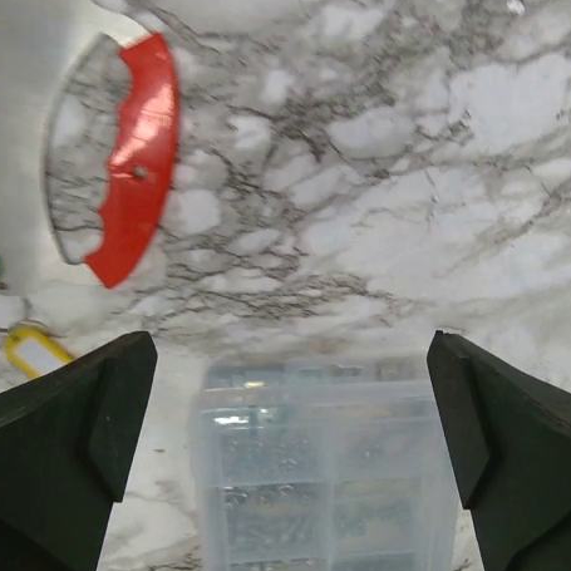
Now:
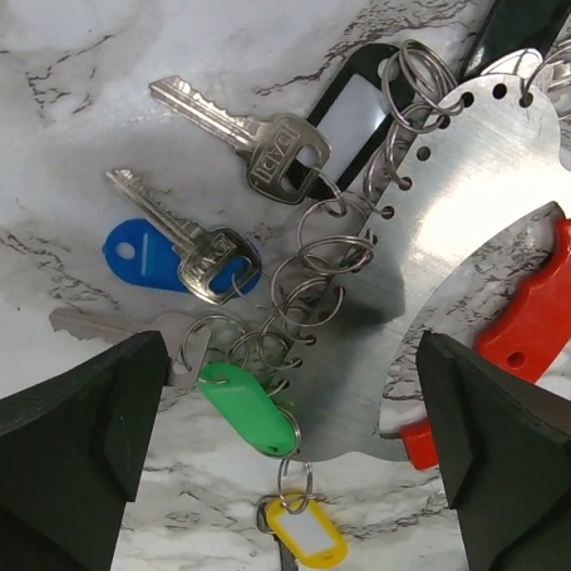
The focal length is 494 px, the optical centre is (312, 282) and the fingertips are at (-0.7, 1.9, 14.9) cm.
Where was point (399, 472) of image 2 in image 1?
[107, 300]
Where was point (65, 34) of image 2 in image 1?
out of view
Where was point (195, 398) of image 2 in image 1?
out of view
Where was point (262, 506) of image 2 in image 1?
[2, 344]
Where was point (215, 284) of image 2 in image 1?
out of view
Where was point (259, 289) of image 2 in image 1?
out of view
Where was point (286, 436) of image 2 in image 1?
out of view
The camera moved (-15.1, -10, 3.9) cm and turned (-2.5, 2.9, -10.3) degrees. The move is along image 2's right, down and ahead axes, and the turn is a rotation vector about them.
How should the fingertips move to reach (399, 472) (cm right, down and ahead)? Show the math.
Match in image 1: (107, 300)
Lens distortion: small
With the camera's turn undone = (107, 300) rotated by (2.5, -2.9, 10.3) degrees = (79, 239)
Disparity in x = 79 - 399 = -320 px
Pixels from centre = 79 - 312 = -233 px
Depth = (focal length * move right - pixels from centre * move ahead) / disparity = (494 * (-15.1) - (-233) * 3.9) / (-320) = (-7459.4 - (-908.7)) / (-320) = -6550.7 / (-320) = 20.5 cm
Right of the camera = (x - centre x) * depth / focal length = (399 - 312) * 20.5 / 494 = 3.6 cm
Down from the camera = (y - centre y) * depth / focal length = (472 - 282) * 20.5 / 494 = 7.9 cm
From the fingertips = (right, down, depth) - fingertips = (3.6, 7.9, 20.5) - (-0.7, 1.9, 14.9) = (4.3, 6.0, 5.6) cm
Would closing now pinch that exact spot? no
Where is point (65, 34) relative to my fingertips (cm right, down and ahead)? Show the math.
Match in image 1: out of view, so can't triangulate
Depth by eye: about 13.0 cm
Right of the camera = (x - centre x) * depth / focal length = (65 - 312) * 13.0 / 494 = -6.5 cm
Down from the camera = (y - centre y) * depth / focal length = (34 - 282) * 13.0 / 494 = -6.5 cm
From the fingertips = (right, down, depth) - fingertips = (-6.5, -6.5, 13.0) - (-0.7, 1.9, 14.9) = (-5.8, -8.4, -1.9) cm
Would closing now pinch that exact spot? no
